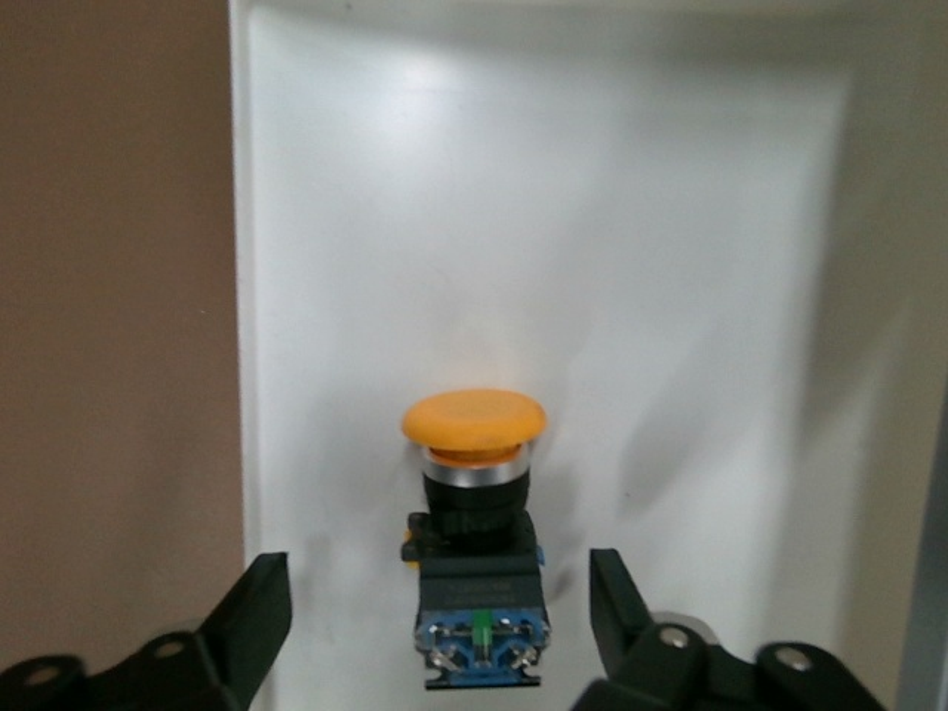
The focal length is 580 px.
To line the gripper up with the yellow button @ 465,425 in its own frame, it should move 0.3 inches to the right and 1.3 inches up.
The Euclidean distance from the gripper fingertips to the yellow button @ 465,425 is 1.9 inches.
